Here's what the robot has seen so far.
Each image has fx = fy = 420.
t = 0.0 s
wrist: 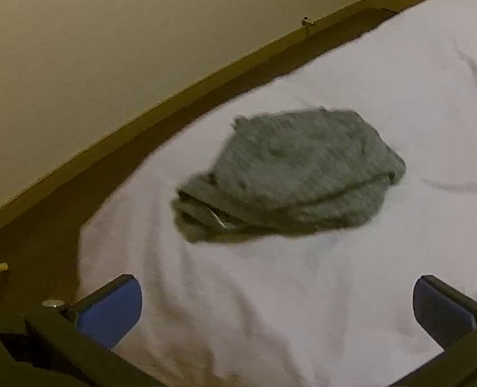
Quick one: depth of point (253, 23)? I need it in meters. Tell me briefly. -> In camera coordinates, point (253, 23) has a depth of 1.732 meters.
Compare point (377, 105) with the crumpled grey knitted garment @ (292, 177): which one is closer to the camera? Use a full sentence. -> In this photo, of point (377, 105) and the crumpled grey knitted garment @ (292, 177), the one closer to the camera is the crumpled grey knitted garment @ (292, 177).
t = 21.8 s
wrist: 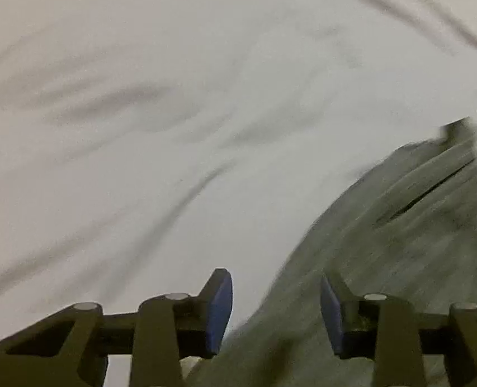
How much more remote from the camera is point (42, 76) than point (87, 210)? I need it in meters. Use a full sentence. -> The distance from the camera to point (42, 76) exceeds that to point (87, 210) by 0.048 meters.
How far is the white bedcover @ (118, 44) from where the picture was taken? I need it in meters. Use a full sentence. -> The white bedcover @ (118, 44) has a depth from the camera of 0.332 meters.
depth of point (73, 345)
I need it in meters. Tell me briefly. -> The picture puts point (73, 345) at a depth of 0.078 meters.
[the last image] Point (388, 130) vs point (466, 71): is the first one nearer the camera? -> yes
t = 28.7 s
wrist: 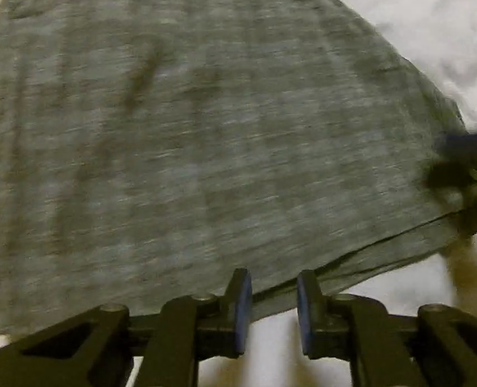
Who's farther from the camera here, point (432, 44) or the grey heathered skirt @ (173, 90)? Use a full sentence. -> When point (432, 44) and the grey heathered skirt @ (173, 90) are compared by camera distance, the farther is point (432, 44).
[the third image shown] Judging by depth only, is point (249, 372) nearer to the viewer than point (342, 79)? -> yes
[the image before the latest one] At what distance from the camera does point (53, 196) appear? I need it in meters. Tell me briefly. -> The z-distance from the camera to point (53, 196) is 0.257 meters.
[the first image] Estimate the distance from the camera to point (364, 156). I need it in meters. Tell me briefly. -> The z-distance from the camera to point (364, 156) is 0.495 meters.
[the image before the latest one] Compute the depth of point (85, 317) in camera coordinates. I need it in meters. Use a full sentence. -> From where the picture was taken, point (85, 317) is about 0.092 meters away.
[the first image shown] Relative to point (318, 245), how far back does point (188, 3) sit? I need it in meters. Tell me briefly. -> The range offset of point (188, 3) beyond point (318, 245) is 0.991 meters.
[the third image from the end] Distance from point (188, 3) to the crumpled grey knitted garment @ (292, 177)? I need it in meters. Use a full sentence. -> The real-world distance between the crumpled grey knitted garment @ (292, 177) and point (188, 3) is approximately 1.236 meters.
